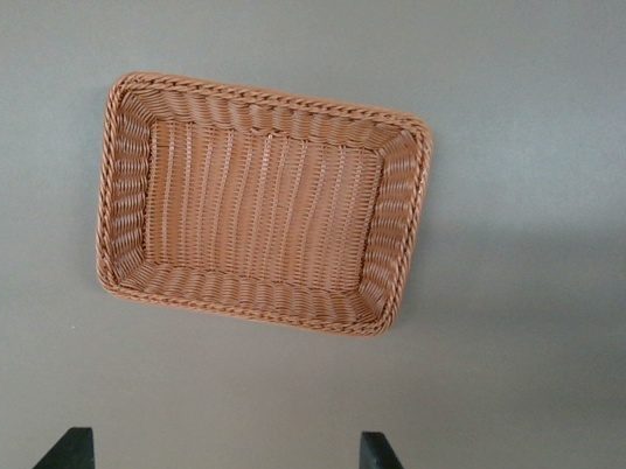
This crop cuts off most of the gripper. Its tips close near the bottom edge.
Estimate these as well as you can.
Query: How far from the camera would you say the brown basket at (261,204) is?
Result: ~54.4 cm
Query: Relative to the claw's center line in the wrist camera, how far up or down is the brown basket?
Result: up 12.5 cm
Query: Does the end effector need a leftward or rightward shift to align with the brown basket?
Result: right
